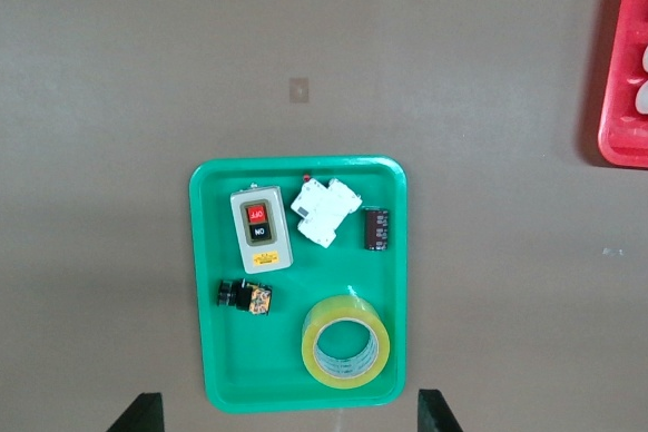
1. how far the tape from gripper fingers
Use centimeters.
Something like 41.1 cm.
